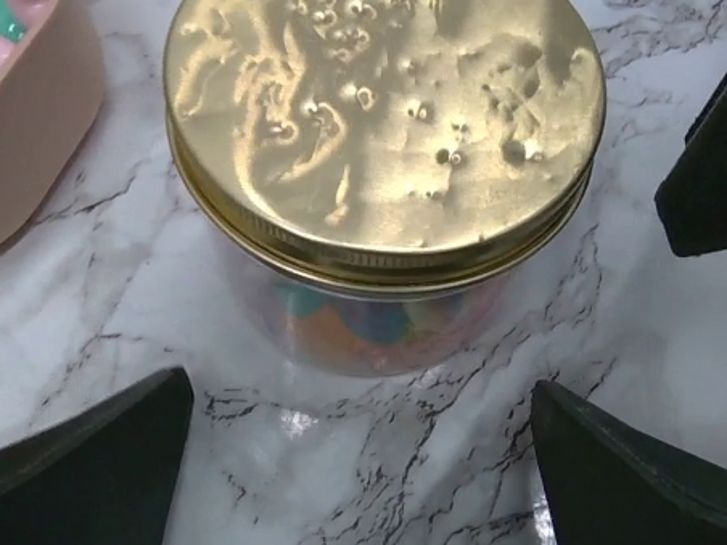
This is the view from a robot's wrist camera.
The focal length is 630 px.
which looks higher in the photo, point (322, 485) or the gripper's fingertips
the gripper's fingertips
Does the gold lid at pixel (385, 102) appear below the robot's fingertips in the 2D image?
no
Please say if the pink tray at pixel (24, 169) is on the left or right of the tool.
left
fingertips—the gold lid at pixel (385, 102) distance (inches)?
2.7
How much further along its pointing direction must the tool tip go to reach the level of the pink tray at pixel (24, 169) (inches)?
1.7
